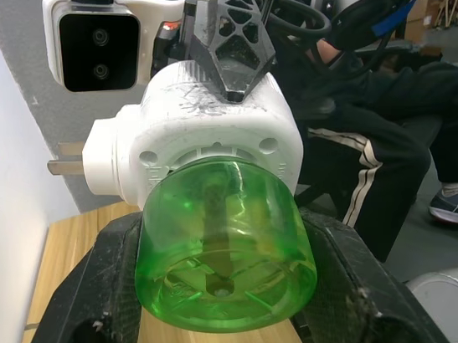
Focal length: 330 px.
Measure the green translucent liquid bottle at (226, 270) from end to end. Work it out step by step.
Physical span ≈ 4.5 cm
Edges: (226, 157), (226, 332)
Span in pixels = 332 - 157 = 175 px
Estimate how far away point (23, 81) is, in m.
0.607
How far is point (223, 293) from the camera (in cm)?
7.8
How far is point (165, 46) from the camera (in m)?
0.166
